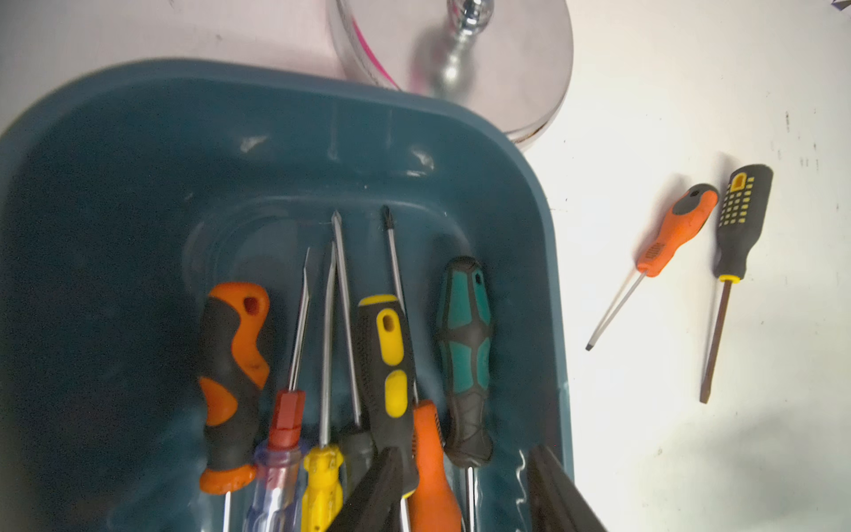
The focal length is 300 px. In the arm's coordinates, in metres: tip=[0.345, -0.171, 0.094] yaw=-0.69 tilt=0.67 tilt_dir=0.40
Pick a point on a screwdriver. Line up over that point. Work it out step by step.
Screwdriver: pixel (749, 187)
Where the gripper would land: (415, 410)
Gap right in the image ≈ 0.289 m
Gap up in the image ≈ 0.145 m
Image right, in the arm's axes = (cos(yaw), sin(yaw)) = (cos(-0.69), sin(-0.69)) = (0.771, -0.637)
Image up, in the arm's axes = (-sin(yaw), cos(yaw)) = (0.637, 0.771)
Move = gap right × image right + gap up × image up = 0.289 × (0.771, -0.637) + 0.145 × (0.637, 0.771) = (0.315, -0.072) m
New position = tip + move = (0.345, -0.171) + (0.315, -0.072) = (0.660, -0.243) m
Distance to move = √(0.315² + (-0.072)²) = 0.323 m
Lined up before the move (within 0.02 m)? 0.323 ≥ 0.02, so no
